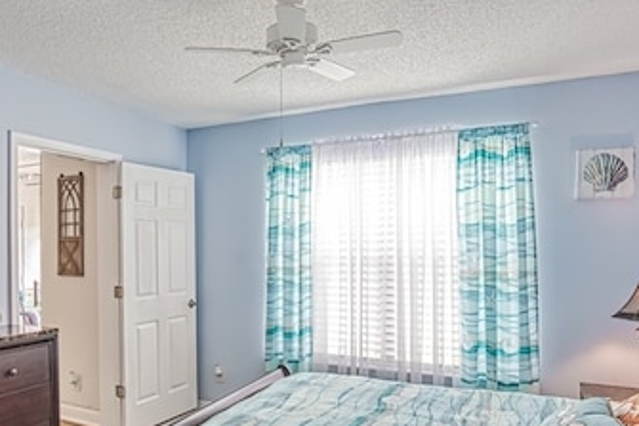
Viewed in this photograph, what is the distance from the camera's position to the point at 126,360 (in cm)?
389

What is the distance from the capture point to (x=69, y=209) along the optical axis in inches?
171

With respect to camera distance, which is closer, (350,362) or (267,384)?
(267,384)

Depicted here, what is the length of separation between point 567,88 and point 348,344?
2.38 meters

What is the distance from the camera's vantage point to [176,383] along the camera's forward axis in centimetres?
439

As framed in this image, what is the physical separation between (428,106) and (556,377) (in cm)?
211

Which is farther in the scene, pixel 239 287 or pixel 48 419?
pixel 239 287

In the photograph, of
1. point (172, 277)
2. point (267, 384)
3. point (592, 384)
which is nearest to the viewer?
point (267, 384)

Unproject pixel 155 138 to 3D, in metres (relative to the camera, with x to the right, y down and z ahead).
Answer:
(-1.42, -0.63, 4.47)

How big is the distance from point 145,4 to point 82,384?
10.6ft

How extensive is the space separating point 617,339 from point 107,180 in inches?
147

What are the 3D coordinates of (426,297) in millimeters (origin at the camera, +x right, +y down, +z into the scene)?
(766, 630, 4041)

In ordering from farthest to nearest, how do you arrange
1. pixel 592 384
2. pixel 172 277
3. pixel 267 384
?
pixel 172 277 > pixel 592 384 > pixel 267 384

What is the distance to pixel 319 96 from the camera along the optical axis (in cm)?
404

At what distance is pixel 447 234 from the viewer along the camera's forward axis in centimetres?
403

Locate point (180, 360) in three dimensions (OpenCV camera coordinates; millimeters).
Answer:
(-1212, 1271, 4444)

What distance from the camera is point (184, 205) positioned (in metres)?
4.57

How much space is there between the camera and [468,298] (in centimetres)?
388

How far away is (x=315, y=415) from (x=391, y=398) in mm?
454

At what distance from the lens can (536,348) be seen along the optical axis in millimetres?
3801

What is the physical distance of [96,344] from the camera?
13.6 ft

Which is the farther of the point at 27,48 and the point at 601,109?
the point at 601,109

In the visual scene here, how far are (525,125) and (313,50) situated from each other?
6.63 ft
